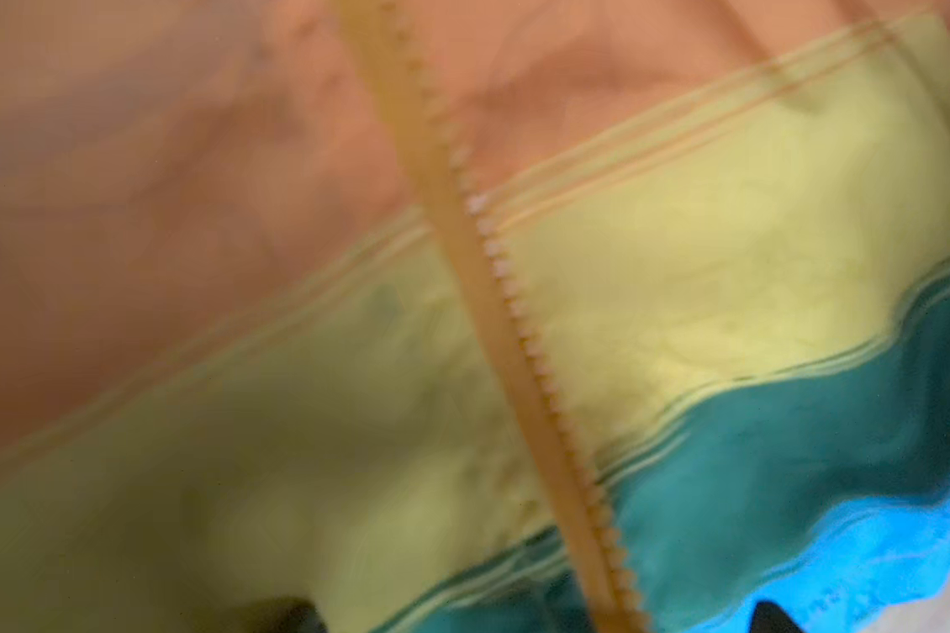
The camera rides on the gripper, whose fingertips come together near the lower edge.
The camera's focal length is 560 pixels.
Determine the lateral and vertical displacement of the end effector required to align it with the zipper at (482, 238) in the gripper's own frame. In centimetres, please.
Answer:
Left 0.6 centimetres, up 5.6 centimetres.
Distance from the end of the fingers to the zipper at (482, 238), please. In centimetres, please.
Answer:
Roughly 6.1 centimetres.
